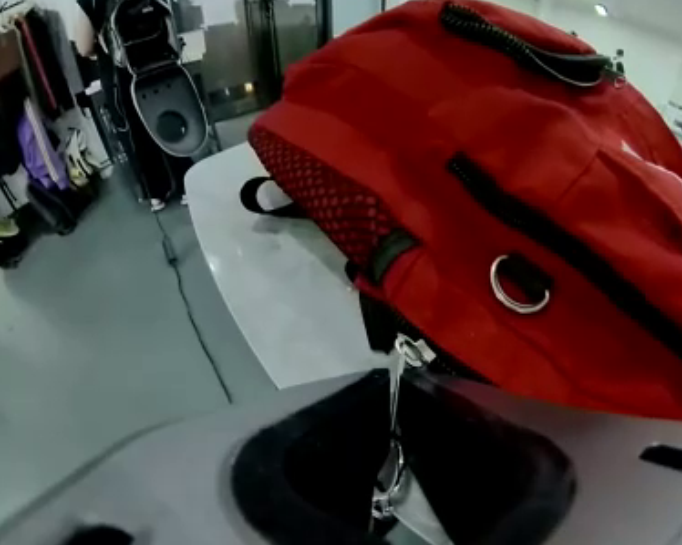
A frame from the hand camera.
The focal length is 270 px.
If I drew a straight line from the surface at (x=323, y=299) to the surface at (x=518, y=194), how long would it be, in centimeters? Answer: 10.8 cm
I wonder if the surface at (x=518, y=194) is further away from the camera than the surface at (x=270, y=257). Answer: no
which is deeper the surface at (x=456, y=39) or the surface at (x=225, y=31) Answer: the surface at (x=225, y=31)
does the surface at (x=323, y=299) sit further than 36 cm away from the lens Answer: no
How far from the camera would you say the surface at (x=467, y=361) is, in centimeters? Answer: 9.7 cm
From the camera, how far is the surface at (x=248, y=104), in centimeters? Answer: 269.0 cm
